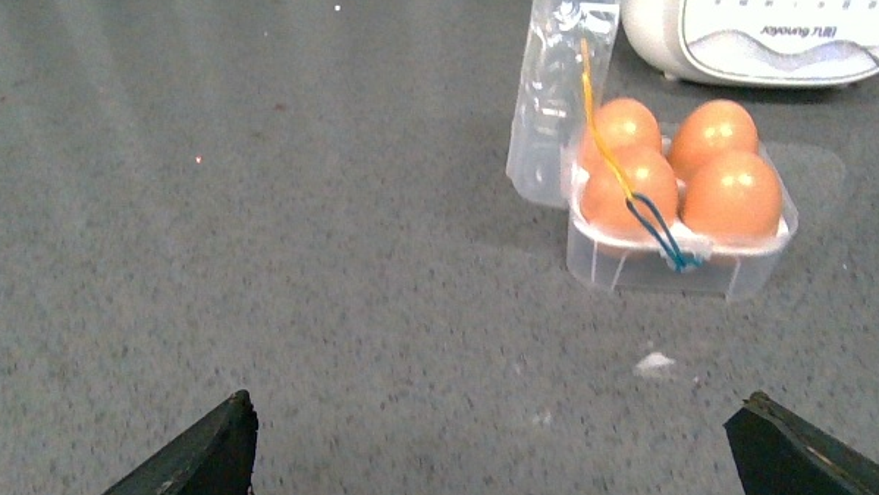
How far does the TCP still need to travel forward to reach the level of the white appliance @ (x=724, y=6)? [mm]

342 mm

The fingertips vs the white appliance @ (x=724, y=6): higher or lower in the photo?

lower

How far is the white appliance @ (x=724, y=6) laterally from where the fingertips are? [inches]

right: 7.0 in

